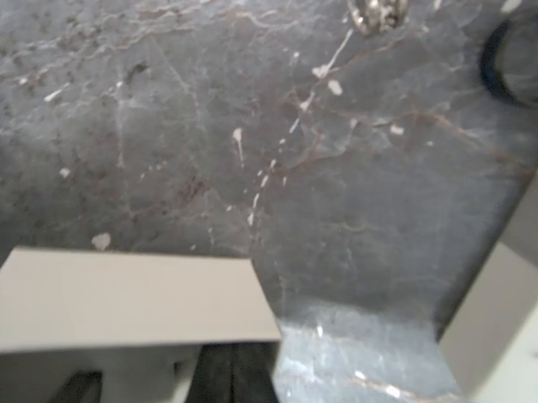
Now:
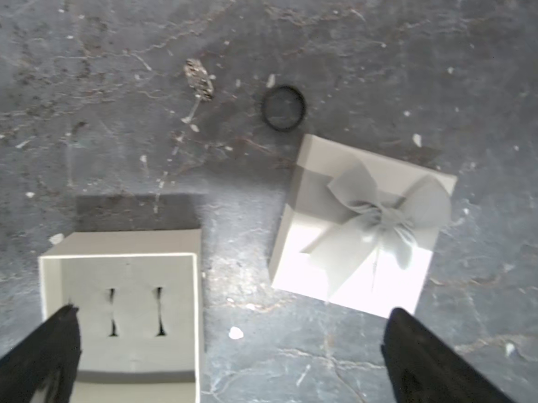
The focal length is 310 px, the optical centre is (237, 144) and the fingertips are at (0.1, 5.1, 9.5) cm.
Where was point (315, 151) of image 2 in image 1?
out of view
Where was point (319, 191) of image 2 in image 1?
out of view
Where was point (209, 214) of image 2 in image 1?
[343, 240]
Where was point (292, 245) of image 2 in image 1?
[531, 338]
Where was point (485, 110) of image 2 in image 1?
out of view
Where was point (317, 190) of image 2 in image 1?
out of view
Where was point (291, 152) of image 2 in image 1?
[527, 149]
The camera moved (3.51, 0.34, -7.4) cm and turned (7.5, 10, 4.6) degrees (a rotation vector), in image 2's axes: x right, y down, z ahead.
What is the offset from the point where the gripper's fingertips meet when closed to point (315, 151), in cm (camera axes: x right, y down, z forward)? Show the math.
In image 1: out of view, so can't triangulate
Depth by eye ≈ 15.2 cm
Right of the camera = (x - centre x) · depth / focal length = (315 - 237) · 15.2 / 310 = 3.8 cm
Down from the camera = (y - centre y) · depth / focal length = (151 - 144) · 15.2 / 310 = 0.3 cm
Offset = (right, down, depth) - fingertips = (3.8, 0.3, 15.2) - (0.1, 5.1, 9.5) = (3.7, -4.8, 5.7) cm
Would the fingertips close on that exact spot? no
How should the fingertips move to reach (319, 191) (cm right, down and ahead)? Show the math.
In image 1: out of view, so can't triangulate
Depth by eye ≈ 15.3 cm
Right of the camera = (x - centre x) · depth / focal length = (319 - 237) · 15.3 / 310 = 4.0 cm
Down from the camera = (y - centre y) · depth / focal length = (191 - 144) · 15.3 / 310 = 2.3 cm
Offset = (right, down, depth) - fingertips = (4.0, 2.3, 15.3) - (0.1, 5.1, 9.5) = (3.9, -2.8, 5.8) cm
Would the fingertips close on that exact spot? no
